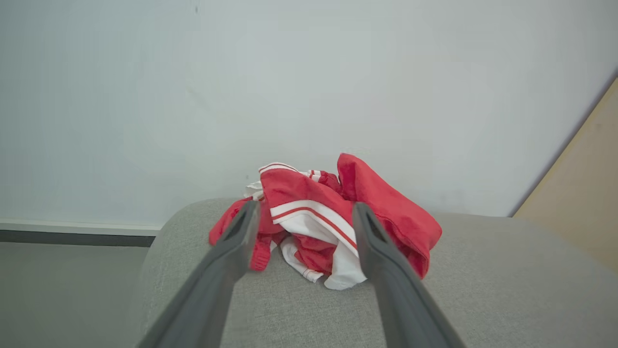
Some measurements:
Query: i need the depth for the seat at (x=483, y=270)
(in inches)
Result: 13.3 inches
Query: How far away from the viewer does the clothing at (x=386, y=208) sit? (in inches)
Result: 9.2 inches
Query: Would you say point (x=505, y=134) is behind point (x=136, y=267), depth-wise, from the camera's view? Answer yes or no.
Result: yes
